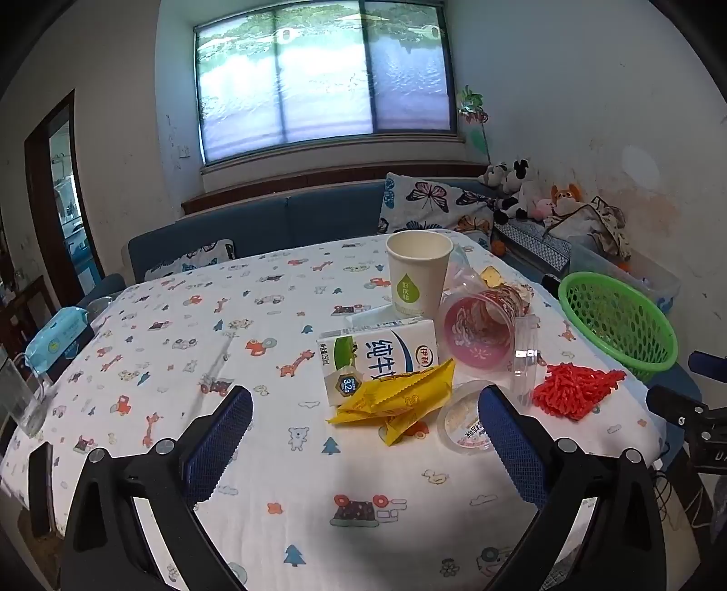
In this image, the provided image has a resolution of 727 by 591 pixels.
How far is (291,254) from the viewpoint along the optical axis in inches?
25.15

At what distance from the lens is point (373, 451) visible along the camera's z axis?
0.712ft

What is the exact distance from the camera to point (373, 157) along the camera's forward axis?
72.83 inches

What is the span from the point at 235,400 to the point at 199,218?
4.982 feet

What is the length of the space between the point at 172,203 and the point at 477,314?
1757 millimetres

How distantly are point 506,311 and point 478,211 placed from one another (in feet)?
3.981

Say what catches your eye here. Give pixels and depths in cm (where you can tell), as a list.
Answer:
- small clear cup (463, 420)
- red net (575, 393)
- yellow wrapper (400, 400): 18.7 cm
- wet-wipe pack (57, 336)
- milk carton (379, 359): 24.5 cm
- blue sofa (291, 218): 132.0 cm

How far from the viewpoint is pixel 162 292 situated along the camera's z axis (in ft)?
1.808

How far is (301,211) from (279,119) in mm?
1054

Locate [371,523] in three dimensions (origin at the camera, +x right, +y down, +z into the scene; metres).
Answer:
(0.007, 0.157, 0.161)

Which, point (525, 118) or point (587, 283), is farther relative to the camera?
point (525, 118)

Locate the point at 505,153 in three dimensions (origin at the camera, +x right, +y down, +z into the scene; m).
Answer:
(0.874, -0.956, 1.358)

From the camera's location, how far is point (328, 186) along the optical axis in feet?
4.730

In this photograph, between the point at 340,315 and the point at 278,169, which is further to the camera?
the point at 278,169

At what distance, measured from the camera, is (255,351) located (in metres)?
0.346

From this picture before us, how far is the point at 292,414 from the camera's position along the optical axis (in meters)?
0.258

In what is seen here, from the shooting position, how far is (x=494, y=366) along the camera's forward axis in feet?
0.924

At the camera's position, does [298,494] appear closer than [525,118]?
Yes
